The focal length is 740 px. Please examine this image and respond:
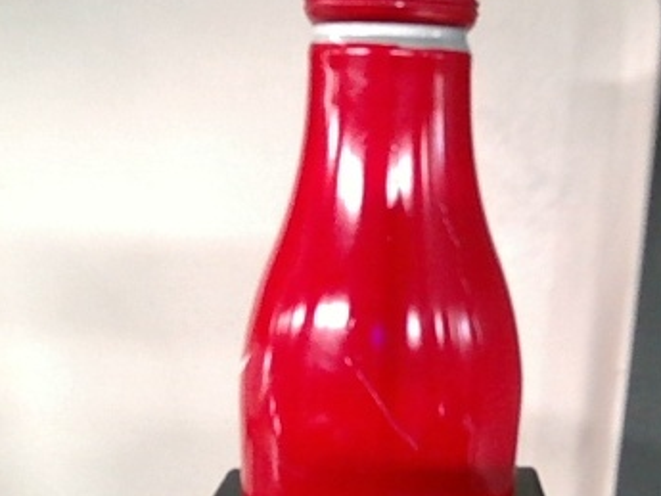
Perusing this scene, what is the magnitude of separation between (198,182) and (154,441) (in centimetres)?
9.1

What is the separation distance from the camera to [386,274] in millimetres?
101

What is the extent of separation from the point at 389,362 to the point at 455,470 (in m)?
0.02

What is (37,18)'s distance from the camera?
267mm

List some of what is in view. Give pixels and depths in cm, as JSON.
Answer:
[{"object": "coke bottle", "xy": [382, 366], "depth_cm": 10.1}, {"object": "tray", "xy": [66, 175], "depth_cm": 26.8}]

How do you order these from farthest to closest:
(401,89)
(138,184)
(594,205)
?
(138,184), (594,205), (401,89)

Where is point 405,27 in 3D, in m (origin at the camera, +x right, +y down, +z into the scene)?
(0.010, -0.030, 0.100)

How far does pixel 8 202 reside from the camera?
0.28m

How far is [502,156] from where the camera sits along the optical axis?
0.22 m

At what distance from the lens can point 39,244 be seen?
0.27m

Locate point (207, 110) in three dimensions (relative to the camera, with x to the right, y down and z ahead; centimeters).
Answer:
(-4.0, -4.6, 25.0)

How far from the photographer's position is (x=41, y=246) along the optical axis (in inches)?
10.74

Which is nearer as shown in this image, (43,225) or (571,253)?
(571,253)

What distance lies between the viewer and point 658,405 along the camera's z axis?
8.44 inches

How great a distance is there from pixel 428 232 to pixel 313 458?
0.118 feet

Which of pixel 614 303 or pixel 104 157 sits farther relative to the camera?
pixel 104 157

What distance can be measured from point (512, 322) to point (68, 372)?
20.5cm

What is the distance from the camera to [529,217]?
221mm
